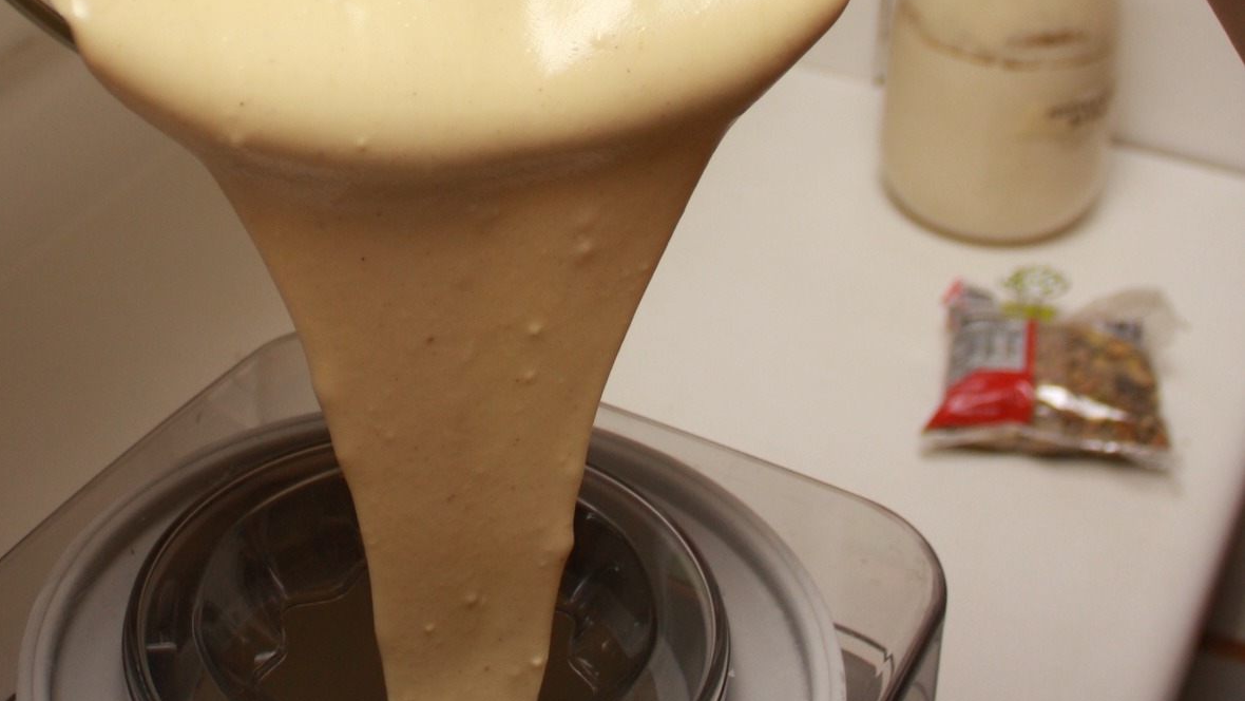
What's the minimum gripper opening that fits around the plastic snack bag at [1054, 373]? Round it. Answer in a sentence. Edge to edge, the plastic snack bag at [1054, 373] spans 9 cm.
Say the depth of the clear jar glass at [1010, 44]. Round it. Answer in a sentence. The distance from the camera to the clear jar glass at [1010, 44] comes out to 123 cm.
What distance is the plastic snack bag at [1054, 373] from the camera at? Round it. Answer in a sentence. In this image, the depth of the plastic snack bag at [1054, 373] is roughly 119 cm.
